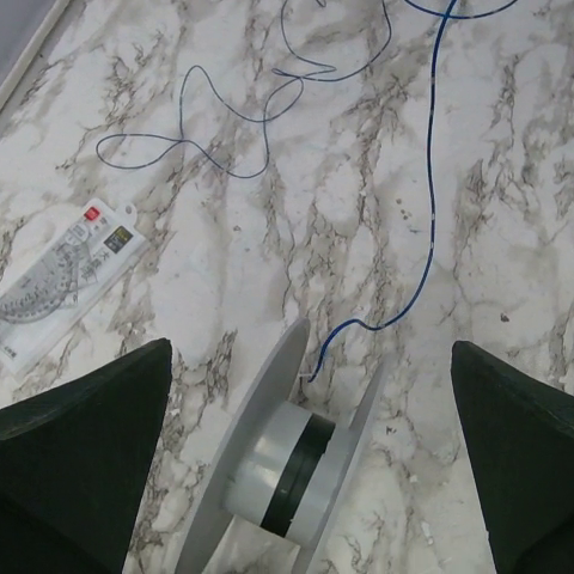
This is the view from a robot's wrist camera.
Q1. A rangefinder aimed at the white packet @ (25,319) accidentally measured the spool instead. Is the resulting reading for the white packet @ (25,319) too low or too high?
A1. Too low

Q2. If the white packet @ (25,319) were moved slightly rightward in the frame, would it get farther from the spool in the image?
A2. No

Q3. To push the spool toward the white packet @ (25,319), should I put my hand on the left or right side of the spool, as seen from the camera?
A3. Right

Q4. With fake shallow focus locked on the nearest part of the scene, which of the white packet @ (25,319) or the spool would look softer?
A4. The white packet

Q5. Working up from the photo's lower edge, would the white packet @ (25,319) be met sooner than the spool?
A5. No

